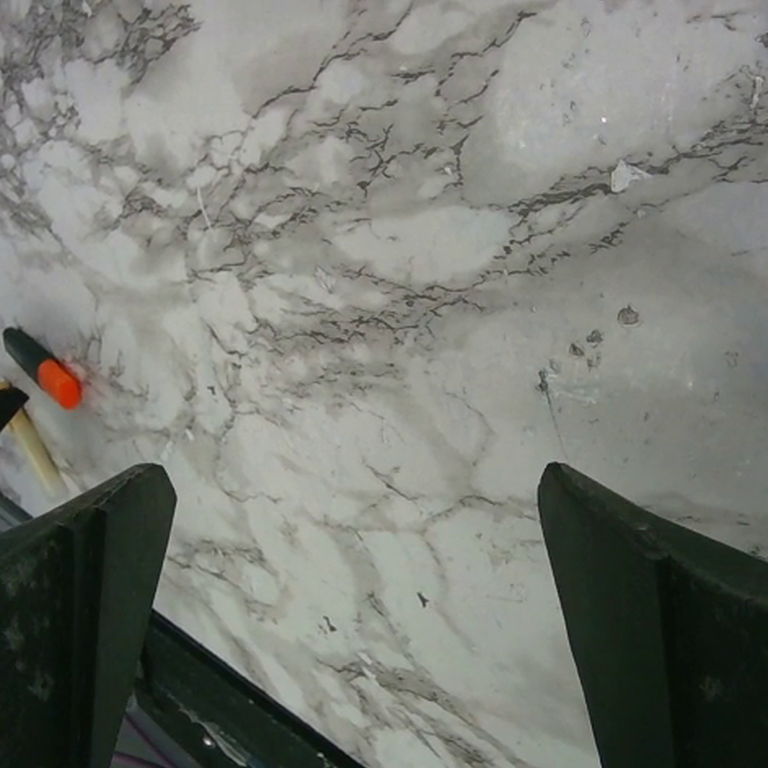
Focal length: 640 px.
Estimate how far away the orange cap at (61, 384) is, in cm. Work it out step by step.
True size ≈ 3.9 cm
Opposite edges: (40, 365), (78, 400)
Size in the image = sqrt((78 - 40)^2 + (400 - 365)^2) = 52 px
Distance from the camera = focal length * true size / size in the image = 640 * 3.9 / 52 = 48.0 cm
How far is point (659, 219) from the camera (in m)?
0.165
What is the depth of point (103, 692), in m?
0.111
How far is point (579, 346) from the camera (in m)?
0.192
